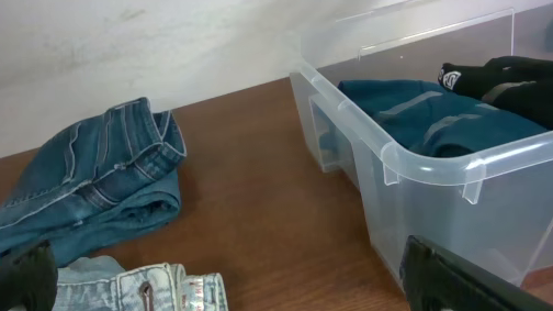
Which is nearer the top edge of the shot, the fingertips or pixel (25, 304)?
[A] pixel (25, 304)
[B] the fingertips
[B] the fingertips

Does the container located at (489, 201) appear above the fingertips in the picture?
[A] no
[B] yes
[B] yes

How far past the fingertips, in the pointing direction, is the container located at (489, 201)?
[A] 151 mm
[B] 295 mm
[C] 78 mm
[C] 78 mm

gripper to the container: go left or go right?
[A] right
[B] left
[A] right

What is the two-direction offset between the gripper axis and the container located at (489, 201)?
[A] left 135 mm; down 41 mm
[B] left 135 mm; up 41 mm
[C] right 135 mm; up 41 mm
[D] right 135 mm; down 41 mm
[D] right 135 mm; down 41 mm

